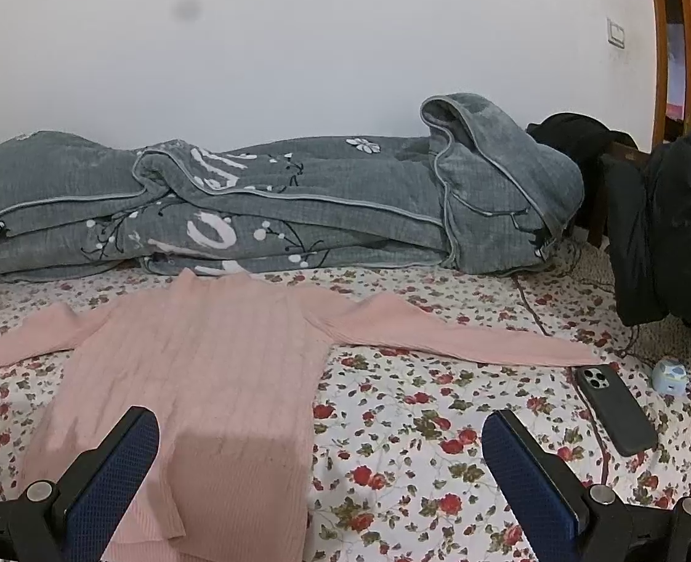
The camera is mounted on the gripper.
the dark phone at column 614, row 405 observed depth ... 37.1 centimeters.
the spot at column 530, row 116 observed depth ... 98.6 centimeters.
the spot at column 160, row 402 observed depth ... 37.8 centimeters.
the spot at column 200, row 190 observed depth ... 69.6 centimeters.
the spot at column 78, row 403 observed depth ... 35.9 centimeters.
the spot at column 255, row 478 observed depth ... 30.3 centimeters.
